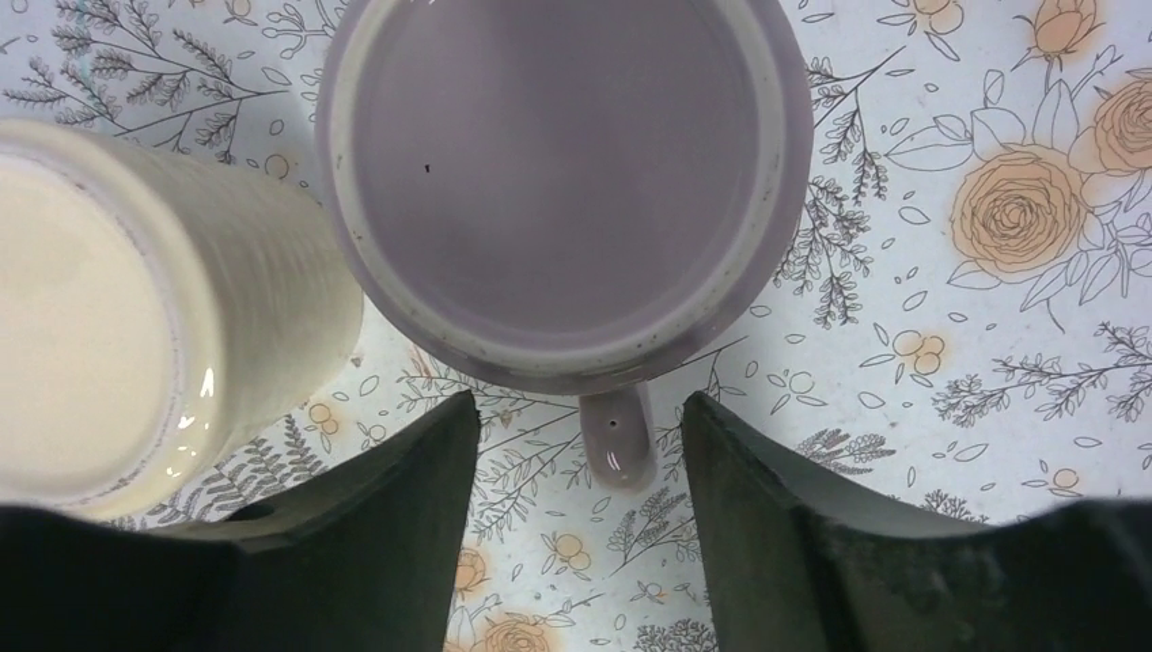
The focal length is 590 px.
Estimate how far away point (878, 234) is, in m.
0.19
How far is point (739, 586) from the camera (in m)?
0.10
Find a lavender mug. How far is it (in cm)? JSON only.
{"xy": [564, 178], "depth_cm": 12.4}
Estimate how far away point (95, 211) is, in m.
0.13
